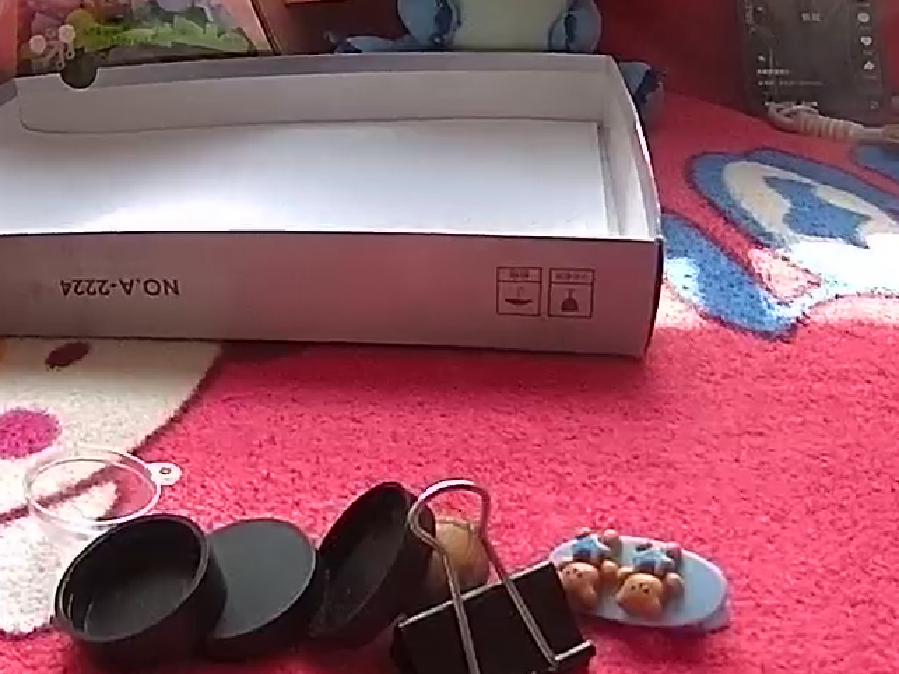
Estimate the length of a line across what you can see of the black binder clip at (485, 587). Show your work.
Actual span: about 3.1 cm
Edge pixels: (394, 630), (544, 560)
Span in pixels = sqrt((544 - 394)^2 + (630 - 560)^2) = 166 px
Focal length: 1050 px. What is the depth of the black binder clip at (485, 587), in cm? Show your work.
Depth = focal length * actual span / span in pixels = 1050 * 3.1 / 166 = 19.6 cm
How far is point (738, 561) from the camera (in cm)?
21.8
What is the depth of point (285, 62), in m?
0.463
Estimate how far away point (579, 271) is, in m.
0.273
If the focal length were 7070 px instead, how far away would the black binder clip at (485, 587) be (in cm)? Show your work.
Depth = focal length * actual span / span in pixels = 7070 * 3.1 / 166 = 132.0 cm
